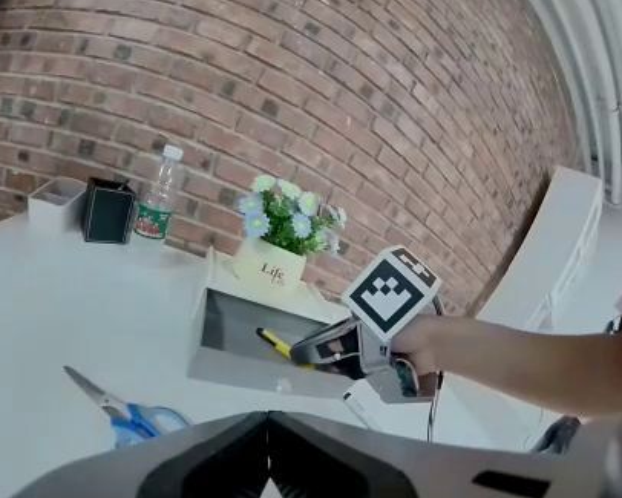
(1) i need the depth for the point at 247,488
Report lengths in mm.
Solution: about 62 mm
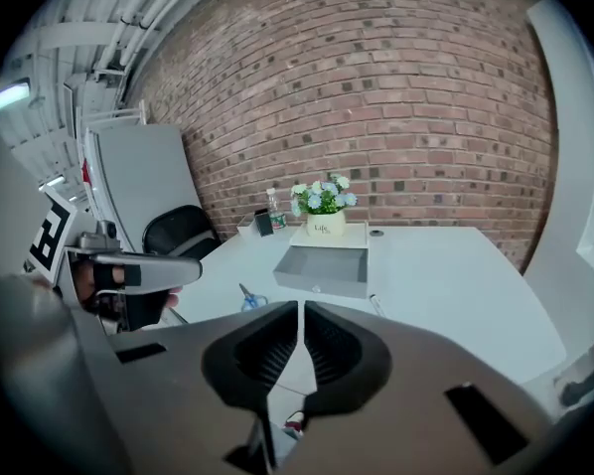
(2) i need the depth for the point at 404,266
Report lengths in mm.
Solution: about 377 mm
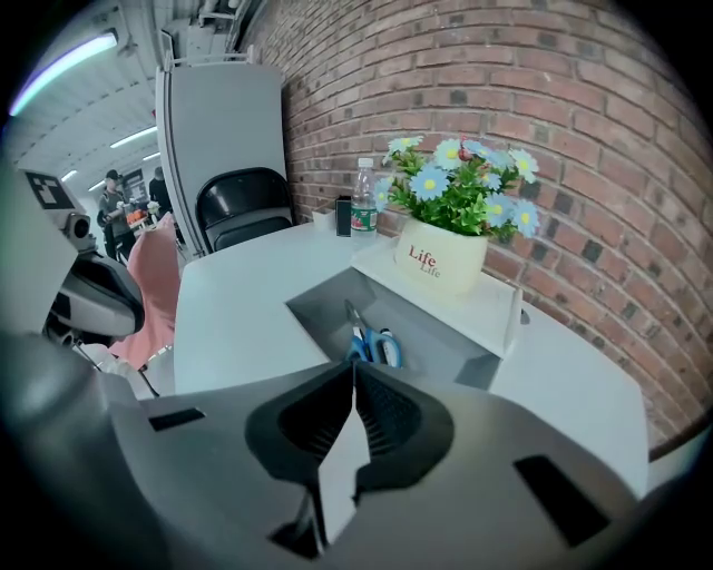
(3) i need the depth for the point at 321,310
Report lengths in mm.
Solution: about 260 mm
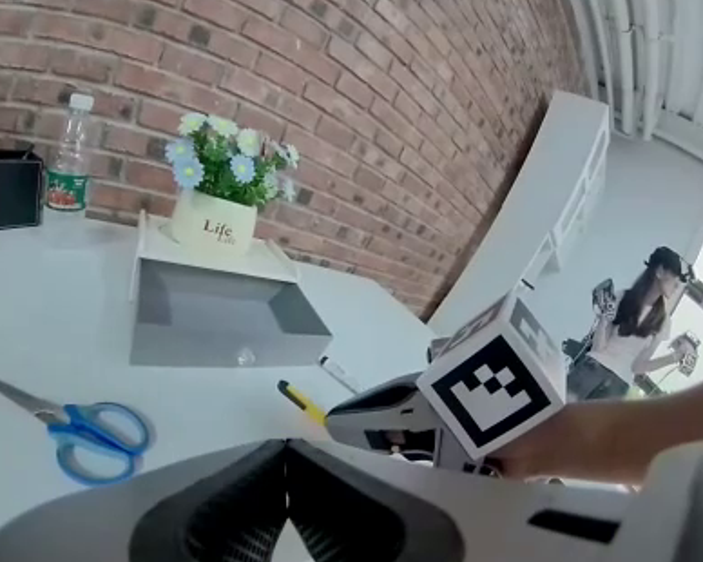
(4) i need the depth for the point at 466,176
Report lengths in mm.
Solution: about 1082 mm
